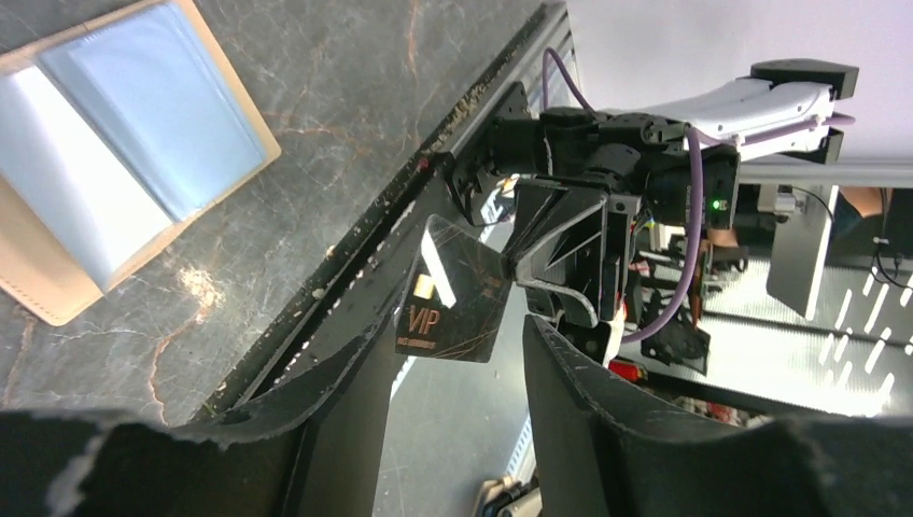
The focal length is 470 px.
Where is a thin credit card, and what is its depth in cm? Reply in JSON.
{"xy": [458, 288], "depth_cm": 19.8}
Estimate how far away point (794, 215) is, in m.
0.983
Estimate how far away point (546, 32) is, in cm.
64.2
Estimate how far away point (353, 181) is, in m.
0.378
